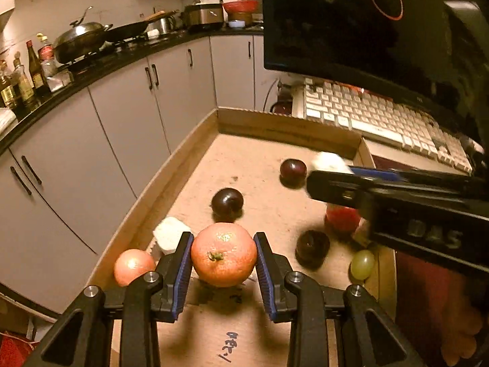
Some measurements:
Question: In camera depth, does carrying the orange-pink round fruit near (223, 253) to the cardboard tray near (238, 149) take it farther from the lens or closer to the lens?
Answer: farther

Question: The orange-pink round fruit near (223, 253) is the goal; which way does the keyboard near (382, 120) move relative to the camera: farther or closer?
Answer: closer

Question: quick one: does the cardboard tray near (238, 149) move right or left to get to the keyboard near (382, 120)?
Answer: right

